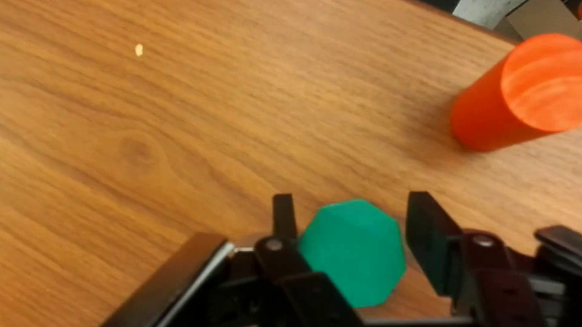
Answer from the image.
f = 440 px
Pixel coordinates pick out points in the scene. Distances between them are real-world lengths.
dist point (x=313, y=151) to point (x=536, y=200): 10.1 centimeters
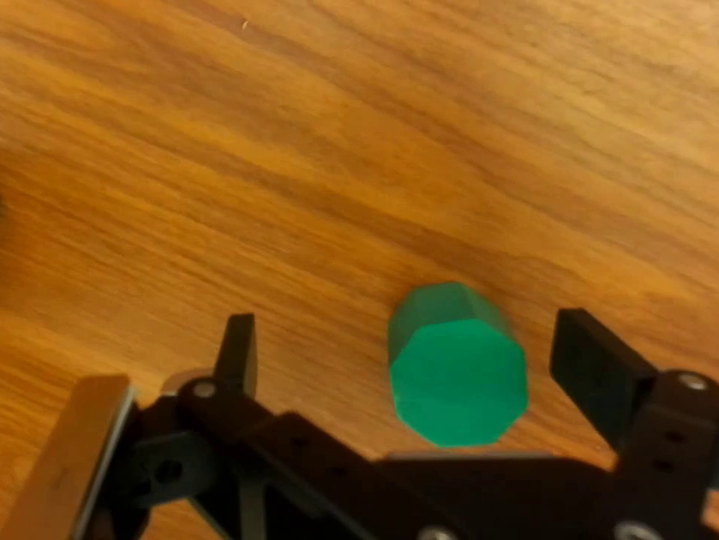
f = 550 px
dist point (x=335, y=95) to point (x=629, y=215): 10.6 centimeters
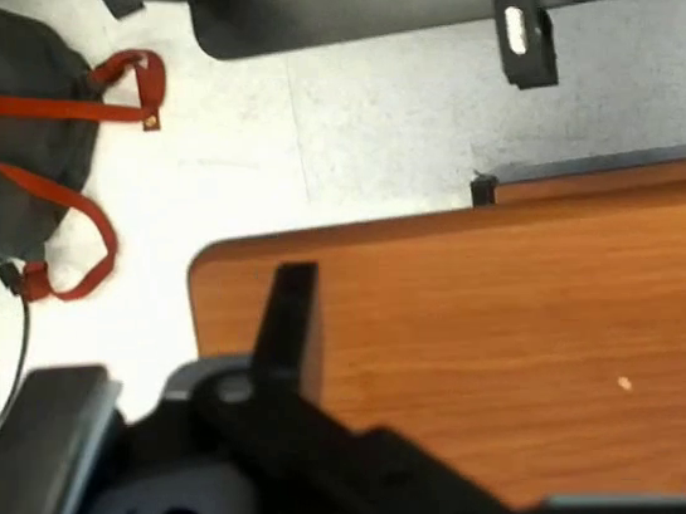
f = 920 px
dist point (x=685, y=114) to point (x=666, y=53): 7.9 centimeters
